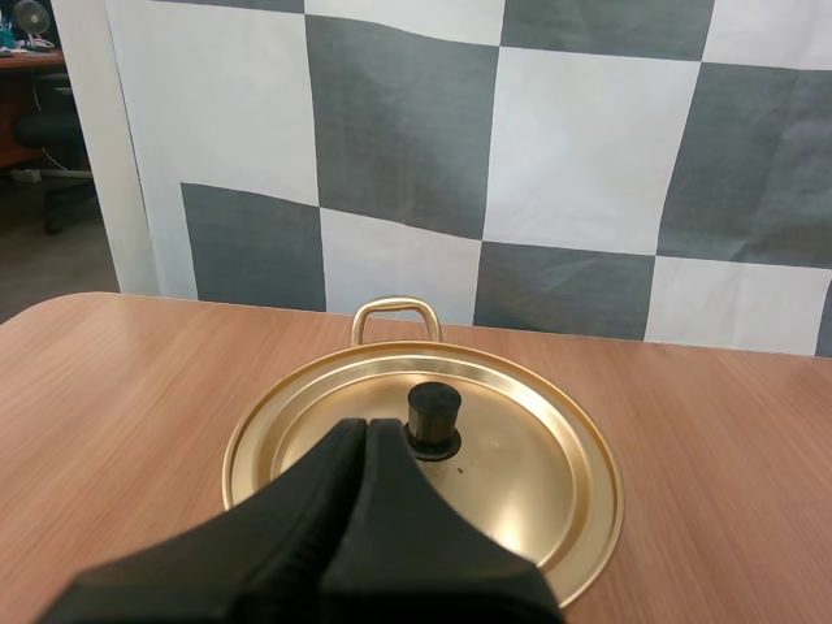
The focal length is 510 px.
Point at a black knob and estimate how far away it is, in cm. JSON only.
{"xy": [434, 402], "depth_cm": 21.1}
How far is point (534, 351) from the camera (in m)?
0.43
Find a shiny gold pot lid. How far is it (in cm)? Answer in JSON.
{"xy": [533, 477], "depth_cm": 22.1}
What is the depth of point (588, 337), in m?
0.46
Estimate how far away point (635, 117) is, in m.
0.41
